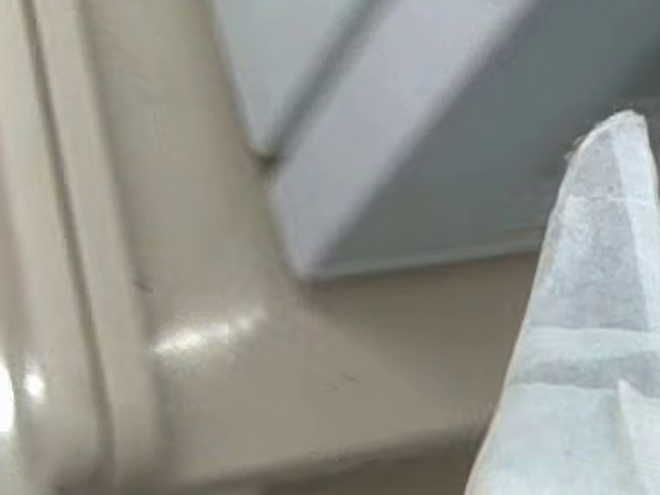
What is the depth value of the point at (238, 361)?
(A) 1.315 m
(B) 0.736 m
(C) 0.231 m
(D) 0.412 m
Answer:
(D)
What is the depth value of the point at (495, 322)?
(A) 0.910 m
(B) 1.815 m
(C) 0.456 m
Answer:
(C)
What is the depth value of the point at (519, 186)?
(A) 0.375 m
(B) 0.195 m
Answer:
(A)
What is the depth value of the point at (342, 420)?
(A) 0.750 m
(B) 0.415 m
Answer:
(B)
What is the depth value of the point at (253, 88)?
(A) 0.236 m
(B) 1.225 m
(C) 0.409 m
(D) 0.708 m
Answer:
(C)
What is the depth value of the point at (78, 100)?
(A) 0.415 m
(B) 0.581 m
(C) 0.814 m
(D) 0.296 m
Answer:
(A)
